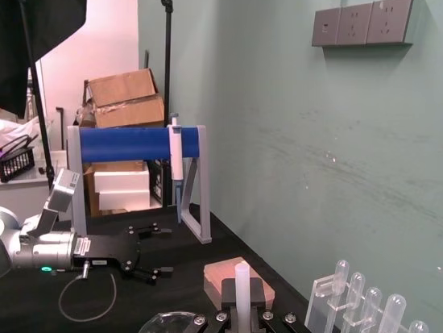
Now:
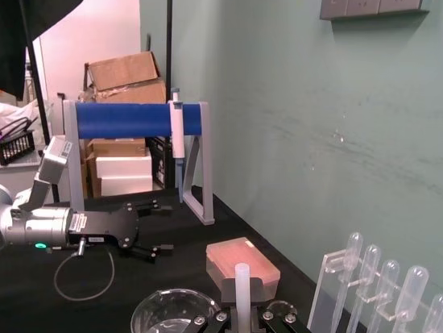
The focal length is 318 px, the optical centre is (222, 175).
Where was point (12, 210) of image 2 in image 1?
[20, 236]
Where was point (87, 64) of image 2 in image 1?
[86, 81]
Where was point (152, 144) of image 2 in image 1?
[150, 161]
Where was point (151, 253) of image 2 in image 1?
[151, 275]
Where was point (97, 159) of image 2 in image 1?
[95, 173]
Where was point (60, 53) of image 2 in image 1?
[59, 69]
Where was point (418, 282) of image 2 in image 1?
[397, 309]
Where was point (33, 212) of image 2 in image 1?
[40, 237]
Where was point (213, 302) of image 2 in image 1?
hidden
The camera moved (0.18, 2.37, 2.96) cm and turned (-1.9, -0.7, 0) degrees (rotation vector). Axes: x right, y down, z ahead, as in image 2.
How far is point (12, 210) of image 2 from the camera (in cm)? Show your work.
Match in image 1: (20, 236)
Lens distortion: small
With the camera's turn undone = (20, 236) rotated by (1.9, 0.7, 0) degrees = (27, 225)
Shift in x = 27 - 12 = 15 px
Pixels from centre = 27 - 222 = -195 px
Depth = (focal length * move right - pixels from centre * move ahead) / shift = (318 * 0.18 - (-195) * 2.96) / 15 = (57.24 - (-577.2)) / 15 = 634.44 / 15 = 42.3 cm
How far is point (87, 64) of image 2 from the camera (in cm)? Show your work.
Match in image 1: (86, 81)
Lens distortion: small
With the camera's turn undone = (86, 81) rotated by (1.9, 0.7, 0) degrees = (89, 70)
Shift in y = 70 - 64 = 6 px, too small to triangulate
Estimated depth ~ 173.9 cm
